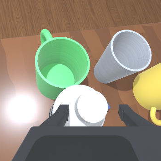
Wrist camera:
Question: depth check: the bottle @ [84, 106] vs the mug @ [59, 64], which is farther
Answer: mug

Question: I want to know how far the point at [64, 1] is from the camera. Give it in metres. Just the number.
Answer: 1.39

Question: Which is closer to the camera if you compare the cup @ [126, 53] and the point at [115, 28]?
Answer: cup @ [126, 53]

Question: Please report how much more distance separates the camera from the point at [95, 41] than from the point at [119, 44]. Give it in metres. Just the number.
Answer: 0.08

